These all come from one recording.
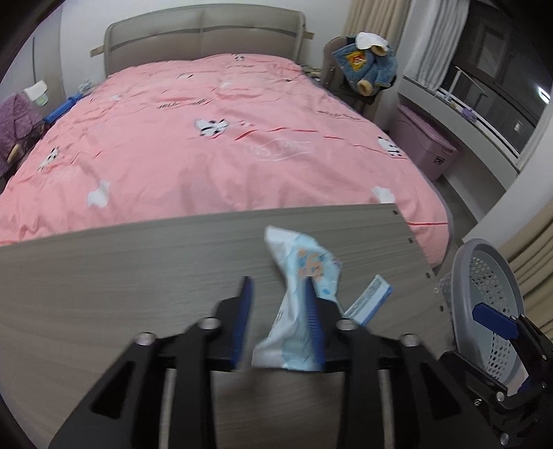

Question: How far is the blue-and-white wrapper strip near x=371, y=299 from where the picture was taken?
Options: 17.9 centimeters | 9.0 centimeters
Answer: 17.9 centimeters

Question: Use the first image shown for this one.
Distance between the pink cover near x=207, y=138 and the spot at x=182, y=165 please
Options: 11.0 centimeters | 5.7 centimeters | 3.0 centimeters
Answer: 11.0 centimeters

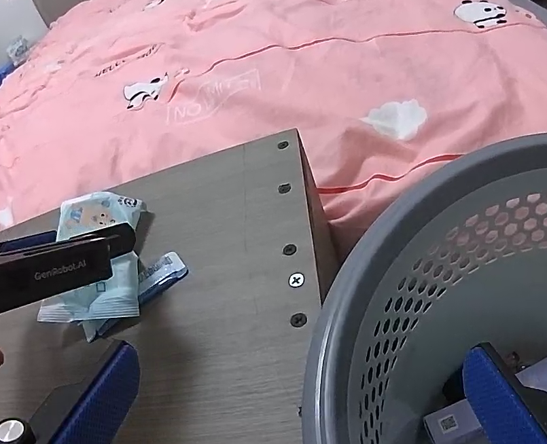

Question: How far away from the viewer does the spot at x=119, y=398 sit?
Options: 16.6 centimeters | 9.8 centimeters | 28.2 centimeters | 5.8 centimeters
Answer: 9.8 centimeters

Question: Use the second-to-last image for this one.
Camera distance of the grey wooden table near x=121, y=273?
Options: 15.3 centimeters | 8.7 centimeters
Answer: 15.3 centimeters

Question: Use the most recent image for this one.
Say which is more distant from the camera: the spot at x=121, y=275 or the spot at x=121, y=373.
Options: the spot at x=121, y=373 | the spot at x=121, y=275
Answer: the spot at x=121, y=275

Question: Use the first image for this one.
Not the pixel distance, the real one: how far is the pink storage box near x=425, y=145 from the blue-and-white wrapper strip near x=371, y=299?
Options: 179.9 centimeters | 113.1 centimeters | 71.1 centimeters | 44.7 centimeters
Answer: 179.9 centimeters

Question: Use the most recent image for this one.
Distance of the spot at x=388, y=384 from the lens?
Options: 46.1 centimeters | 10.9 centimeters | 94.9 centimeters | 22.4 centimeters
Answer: 22.4 centimeters

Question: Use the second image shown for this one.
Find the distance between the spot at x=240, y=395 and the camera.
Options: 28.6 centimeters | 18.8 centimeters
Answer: 18.8 centimeters

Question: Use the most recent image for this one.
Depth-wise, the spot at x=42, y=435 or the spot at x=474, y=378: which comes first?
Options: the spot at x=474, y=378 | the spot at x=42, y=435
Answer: the spot at x=42, y=435

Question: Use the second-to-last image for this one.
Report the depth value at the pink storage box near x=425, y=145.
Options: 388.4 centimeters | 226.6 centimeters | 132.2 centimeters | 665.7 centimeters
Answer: 132.2 centimeters

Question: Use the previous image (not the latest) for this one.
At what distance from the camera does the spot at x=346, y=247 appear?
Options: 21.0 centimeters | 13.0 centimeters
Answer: 21.0 centimeters

